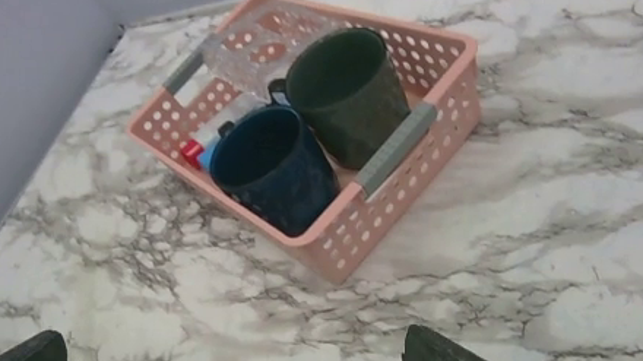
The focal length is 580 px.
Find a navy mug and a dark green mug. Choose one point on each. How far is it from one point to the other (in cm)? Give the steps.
Navy mug: pixel (257, 158), depth ≈ 51.7 cm
Dark green mug: pixel (342, 82), depth ≈ 51.1 cm
Offset in the image plane ≈ 10.1 cm
Depth offset = 51.7 - 51.1 = 0.6 cm
Distance = √(offset in the image plane² + depth offset²) = √(10.1² + 0.6²) = 10.1 cm
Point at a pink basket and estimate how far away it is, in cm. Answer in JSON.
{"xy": [433, 60], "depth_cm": 47.1}
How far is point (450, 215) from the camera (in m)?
0.453
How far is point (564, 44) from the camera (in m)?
0.483
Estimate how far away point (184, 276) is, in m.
0.564
